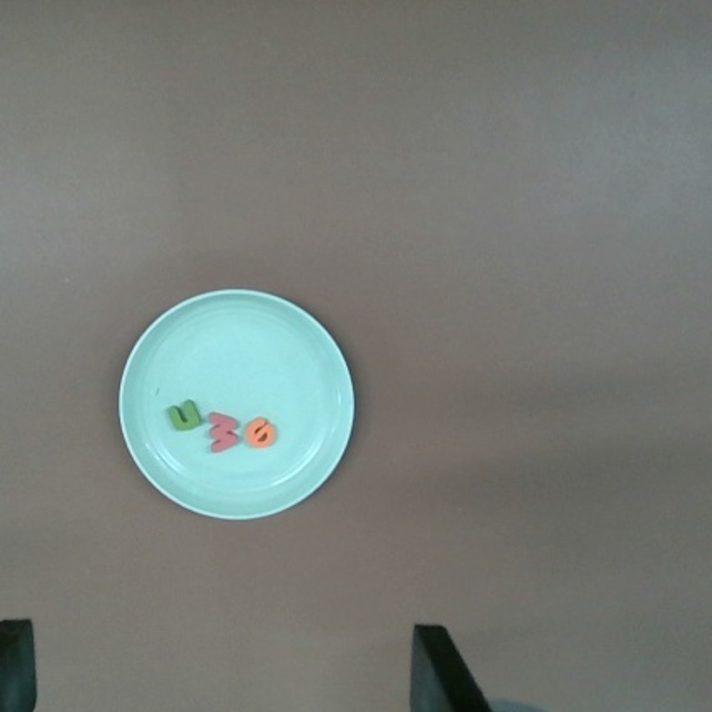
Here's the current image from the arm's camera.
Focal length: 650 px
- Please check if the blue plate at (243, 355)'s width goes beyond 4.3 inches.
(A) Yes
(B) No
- A
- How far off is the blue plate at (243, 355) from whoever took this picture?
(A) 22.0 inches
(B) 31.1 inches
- A
